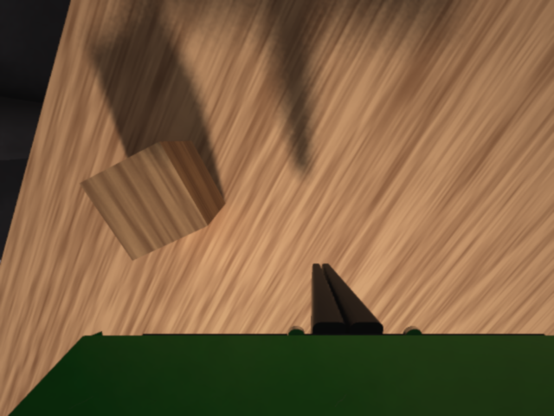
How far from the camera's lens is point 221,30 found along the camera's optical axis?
0.12m

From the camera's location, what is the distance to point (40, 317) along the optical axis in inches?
6.60

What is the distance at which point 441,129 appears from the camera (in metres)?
0.14

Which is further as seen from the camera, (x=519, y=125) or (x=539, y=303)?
(x=539, y=303)

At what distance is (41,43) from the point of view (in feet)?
1.34

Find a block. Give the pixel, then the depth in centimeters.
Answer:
[155, 197], 10.5 centimeters

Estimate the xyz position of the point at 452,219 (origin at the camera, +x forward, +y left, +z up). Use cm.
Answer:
(14.9, -10.4, -0.7)

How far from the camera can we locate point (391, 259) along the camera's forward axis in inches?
6.14

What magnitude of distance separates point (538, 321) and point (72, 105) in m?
0.31

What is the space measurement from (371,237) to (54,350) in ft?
0.75

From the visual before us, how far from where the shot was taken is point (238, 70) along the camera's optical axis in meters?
0.13

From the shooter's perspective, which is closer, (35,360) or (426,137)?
(426,137)

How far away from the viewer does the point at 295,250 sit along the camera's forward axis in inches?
6.07

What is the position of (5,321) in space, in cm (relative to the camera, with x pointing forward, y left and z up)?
(16.9, 18.2, -7.7)

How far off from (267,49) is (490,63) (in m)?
0.11

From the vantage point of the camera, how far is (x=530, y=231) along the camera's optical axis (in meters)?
0.15

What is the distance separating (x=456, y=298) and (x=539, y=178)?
0.09 m
